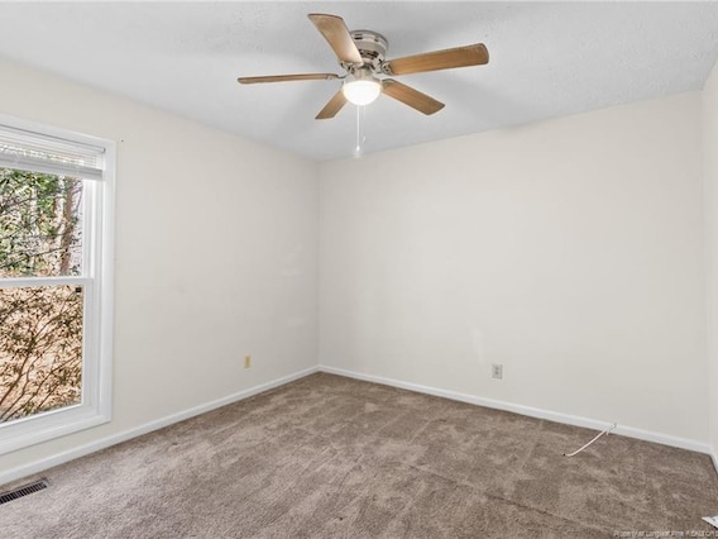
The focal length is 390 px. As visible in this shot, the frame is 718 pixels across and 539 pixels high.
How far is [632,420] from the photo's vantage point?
2949 mm

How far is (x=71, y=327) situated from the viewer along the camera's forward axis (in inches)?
103

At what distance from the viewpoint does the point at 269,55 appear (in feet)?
7.17

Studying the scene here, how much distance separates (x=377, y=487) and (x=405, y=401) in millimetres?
1420

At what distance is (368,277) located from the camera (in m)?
4.24

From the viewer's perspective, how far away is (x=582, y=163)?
3.11m

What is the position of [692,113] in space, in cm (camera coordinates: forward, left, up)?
(274, -224, 105)

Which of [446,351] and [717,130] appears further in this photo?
[446,351]

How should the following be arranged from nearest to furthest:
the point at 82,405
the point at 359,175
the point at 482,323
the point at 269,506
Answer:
the point at 269,506
the point at 82,405
the point at 482,323
the point at 359,175

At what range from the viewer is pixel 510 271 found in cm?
343

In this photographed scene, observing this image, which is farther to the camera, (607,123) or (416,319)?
(416,319)

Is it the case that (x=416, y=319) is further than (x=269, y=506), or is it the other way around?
(x=416, y=319)

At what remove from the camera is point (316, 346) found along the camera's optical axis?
459 cm

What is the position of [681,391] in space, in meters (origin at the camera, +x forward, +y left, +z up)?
(2.79, -2.21, -0.84)

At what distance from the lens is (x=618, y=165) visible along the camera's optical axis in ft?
9.75

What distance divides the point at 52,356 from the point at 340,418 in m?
2.11

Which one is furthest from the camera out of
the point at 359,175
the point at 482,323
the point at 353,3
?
the point at 359,175

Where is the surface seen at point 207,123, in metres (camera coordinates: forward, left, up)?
(3.26, 1.27, 1.22)

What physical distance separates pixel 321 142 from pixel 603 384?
312 centimetres

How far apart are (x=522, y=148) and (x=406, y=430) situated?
8.14 ft

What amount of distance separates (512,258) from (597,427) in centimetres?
142

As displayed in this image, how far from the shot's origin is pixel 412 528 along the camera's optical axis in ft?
6.31

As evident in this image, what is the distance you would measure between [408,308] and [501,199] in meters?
1.34
